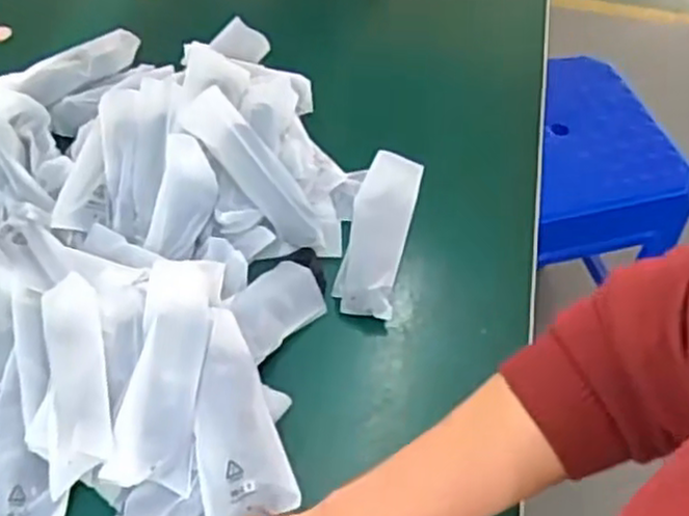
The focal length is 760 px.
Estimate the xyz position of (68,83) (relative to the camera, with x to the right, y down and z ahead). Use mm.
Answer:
(-264, -167, 711)

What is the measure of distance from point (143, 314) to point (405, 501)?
0.24 m

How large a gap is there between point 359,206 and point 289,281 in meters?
0.10

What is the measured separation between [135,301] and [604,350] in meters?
0.33

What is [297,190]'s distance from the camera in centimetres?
63.0

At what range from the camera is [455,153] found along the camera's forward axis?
168.5 centimetres

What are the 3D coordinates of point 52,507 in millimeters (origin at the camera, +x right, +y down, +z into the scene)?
(-190, 162, 493)

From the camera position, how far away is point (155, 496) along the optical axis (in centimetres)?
48.8

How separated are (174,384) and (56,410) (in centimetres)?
7.7

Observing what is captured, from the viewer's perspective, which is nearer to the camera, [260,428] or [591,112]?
[260,428]

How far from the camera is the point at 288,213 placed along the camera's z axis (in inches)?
24.46

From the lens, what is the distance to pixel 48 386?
1.706 feet

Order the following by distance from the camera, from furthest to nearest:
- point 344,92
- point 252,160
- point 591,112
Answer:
1. point 344,92
2. point 591,112
3. point 252,160

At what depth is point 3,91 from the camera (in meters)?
0.69

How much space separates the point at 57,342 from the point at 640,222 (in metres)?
0.79

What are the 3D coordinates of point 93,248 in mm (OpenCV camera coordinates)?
(-203, -8, 605)

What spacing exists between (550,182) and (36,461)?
742mm

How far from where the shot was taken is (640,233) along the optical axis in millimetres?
1059

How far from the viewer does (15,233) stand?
600 mm

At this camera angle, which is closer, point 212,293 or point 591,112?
point 212,293

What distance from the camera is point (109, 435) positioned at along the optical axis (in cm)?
47.4

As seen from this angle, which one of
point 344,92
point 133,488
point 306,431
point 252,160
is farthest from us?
point 344,92

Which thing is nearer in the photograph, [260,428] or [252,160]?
[260,428]
